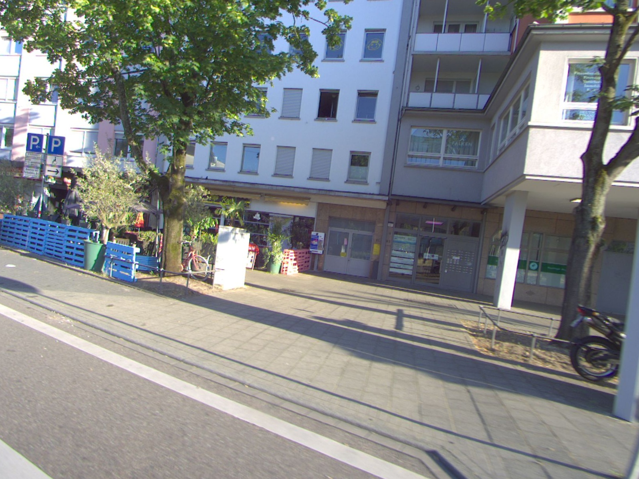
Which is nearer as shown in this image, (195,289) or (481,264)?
(195,289)

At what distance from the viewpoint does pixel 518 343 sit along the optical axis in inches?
328

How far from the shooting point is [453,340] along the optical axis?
7.60 meters

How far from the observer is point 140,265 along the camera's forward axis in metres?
10.7

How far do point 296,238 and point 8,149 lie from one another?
67.0ft

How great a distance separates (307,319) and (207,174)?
15.9 metres

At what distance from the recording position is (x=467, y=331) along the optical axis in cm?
896

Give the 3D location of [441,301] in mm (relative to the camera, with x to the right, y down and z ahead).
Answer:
(4278, 2116, 14169)

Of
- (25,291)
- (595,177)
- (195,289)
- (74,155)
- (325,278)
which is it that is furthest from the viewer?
(74,155)

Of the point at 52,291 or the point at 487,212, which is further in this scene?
the point at 487,212

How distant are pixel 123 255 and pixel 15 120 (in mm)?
22469

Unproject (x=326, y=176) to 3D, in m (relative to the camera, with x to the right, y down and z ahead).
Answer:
(0.33, -3.11, 20.29)

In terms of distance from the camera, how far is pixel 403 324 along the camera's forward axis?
343 inches

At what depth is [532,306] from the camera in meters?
16.2

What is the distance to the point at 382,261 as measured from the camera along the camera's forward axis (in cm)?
1936

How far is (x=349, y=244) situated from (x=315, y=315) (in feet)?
39.5

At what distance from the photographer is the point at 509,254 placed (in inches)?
556

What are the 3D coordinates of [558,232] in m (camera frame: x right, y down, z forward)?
(10.46, -0.28, 17.92)

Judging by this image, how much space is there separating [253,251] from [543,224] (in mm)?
12845

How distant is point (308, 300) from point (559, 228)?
13.1 meters

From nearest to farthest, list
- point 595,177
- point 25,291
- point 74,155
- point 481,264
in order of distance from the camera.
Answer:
point 25,291 < point 595,177 < point 481,264 < point 74,155

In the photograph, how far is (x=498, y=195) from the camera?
1531cm
